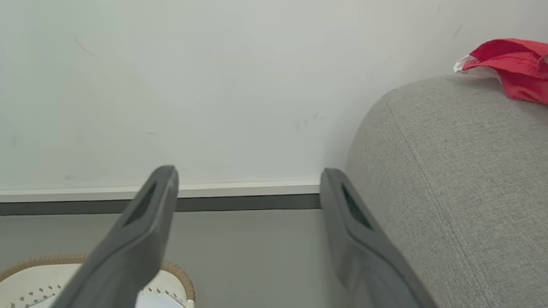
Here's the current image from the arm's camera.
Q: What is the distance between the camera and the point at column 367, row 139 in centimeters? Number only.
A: 44.5
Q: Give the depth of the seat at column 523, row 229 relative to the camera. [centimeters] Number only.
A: 24.6
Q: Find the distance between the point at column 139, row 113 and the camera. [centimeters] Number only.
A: 64.2
